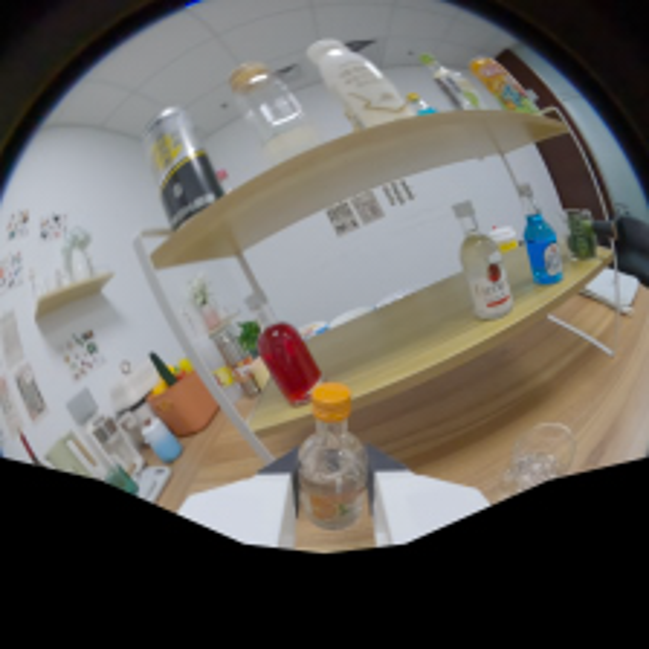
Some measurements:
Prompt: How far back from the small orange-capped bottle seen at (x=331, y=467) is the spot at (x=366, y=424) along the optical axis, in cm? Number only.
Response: 28.3

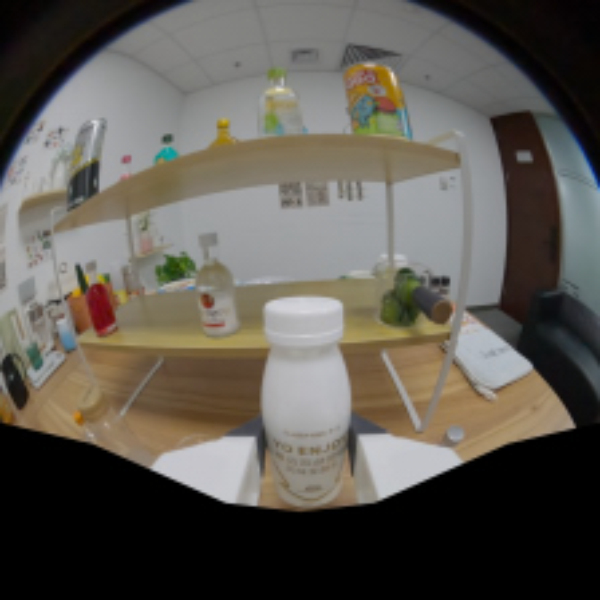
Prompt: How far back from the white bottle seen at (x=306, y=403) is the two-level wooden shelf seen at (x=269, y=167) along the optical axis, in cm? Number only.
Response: 11.5

